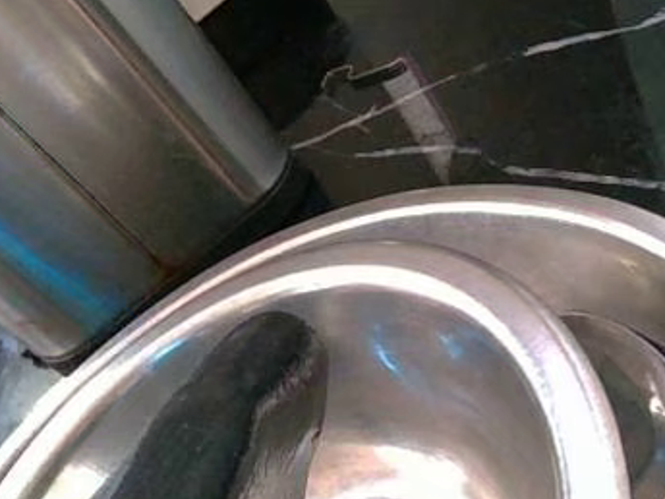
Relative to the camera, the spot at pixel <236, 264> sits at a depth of 7.3 inches.
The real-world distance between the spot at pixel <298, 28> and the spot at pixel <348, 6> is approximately 1.0 inches.
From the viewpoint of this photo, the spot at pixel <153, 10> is 9.0 inches away.
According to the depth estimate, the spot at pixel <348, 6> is 13.9 inches from the camera.
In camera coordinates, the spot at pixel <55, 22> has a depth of 8.4 inches.
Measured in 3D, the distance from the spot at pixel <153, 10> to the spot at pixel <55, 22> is 1.1 inches.
